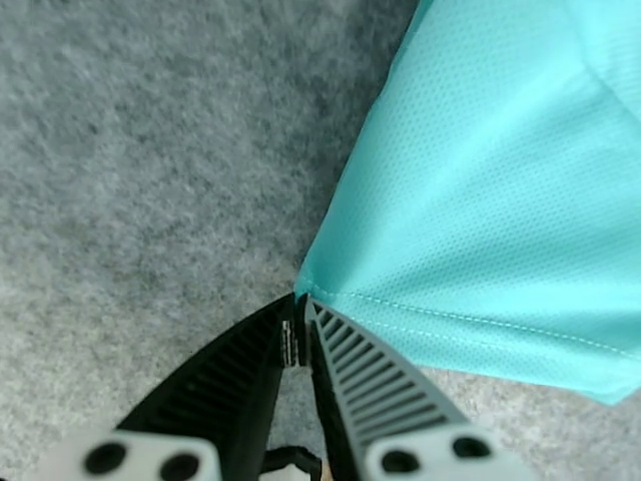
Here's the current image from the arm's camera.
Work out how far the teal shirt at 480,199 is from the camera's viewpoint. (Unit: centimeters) Looks like 12.5 cm.
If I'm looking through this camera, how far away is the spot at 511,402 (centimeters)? 15.7 cm or so.
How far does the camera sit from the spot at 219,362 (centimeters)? Roughly 9.9 cm.
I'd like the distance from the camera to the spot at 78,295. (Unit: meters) 0.141 m from the camera.
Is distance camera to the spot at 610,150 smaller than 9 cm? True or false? false
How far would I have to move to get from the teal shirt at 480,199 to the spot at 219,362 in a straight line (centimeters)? Approximately 8.0 cm.
